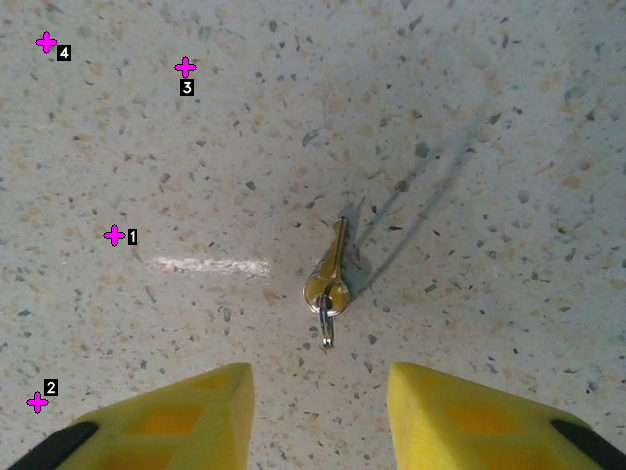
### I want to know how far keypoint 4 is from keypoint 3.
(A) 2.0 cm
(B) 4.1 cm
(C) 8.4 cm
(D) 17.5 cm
B

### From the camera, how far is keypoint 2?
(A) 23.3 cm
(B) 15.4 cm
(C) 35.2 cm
B

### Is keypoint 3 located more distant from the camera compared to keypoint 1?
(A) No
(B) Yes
A

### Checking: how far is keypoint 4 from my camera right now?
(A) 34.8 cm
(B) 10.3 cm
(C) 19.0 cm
B

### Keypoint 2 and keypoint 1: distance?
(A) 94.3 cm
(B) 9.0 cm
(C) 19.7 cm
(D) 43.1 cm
B

